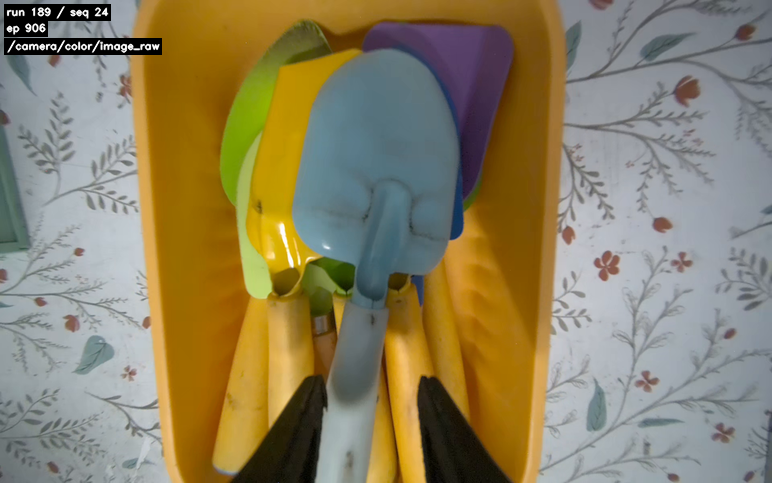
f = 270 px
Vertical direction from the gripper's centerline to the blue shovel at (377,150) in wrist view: up
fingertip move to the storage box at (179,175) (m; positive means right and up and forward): -0.09, 0.06, 0.06
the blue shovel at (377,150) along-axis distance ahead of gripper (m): 0.05
